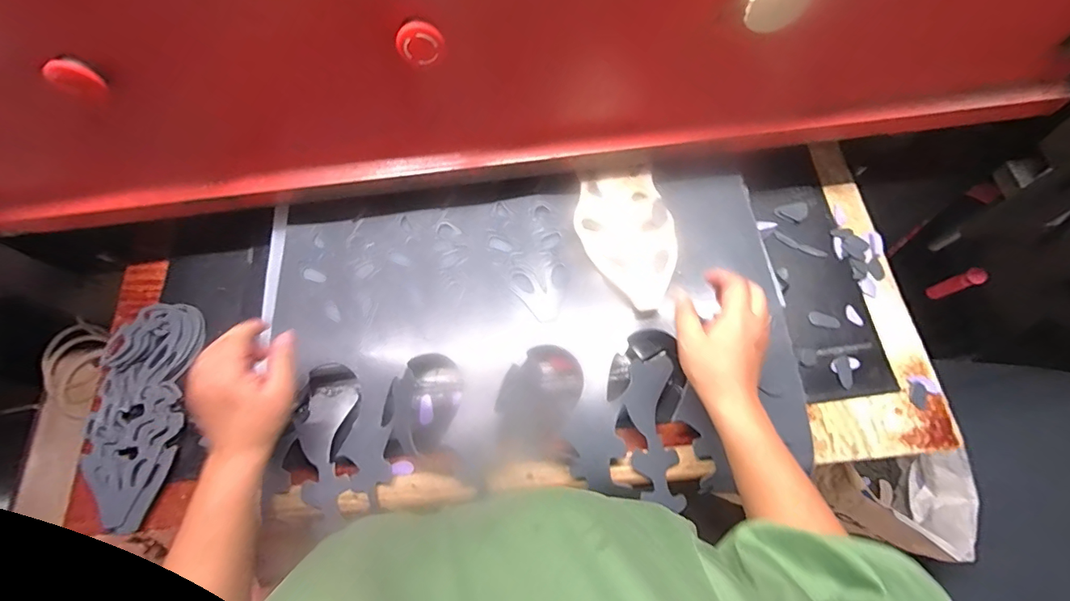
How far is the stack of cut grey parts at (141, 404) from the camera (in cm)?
52.7
